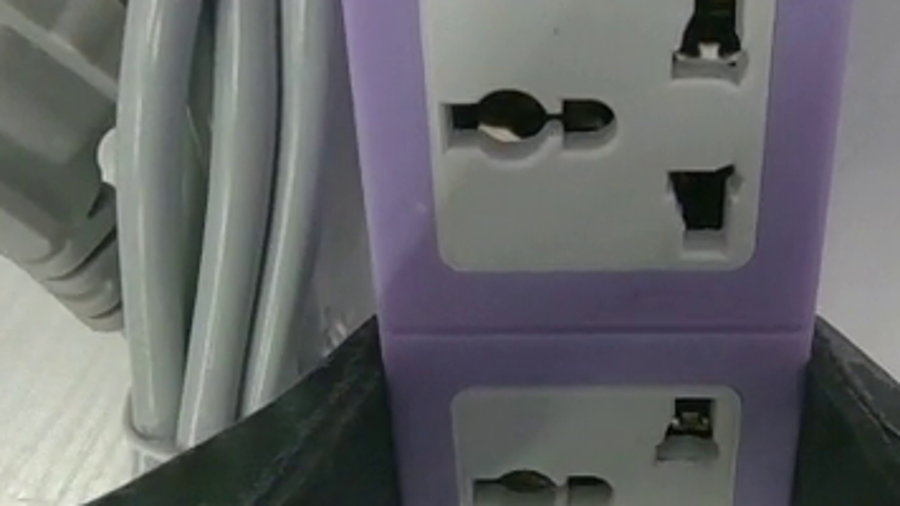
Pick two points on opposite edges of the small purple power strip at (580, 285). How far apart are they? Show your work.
Real size ~ 4.6 cm
Opposite edges: (377, 285), (815, 285)
Size in the image = 815 - 377 = 438 px
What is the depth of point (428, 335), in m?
0.117
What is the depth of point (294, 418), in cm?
10.4
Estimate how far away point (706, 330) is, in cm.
11.8
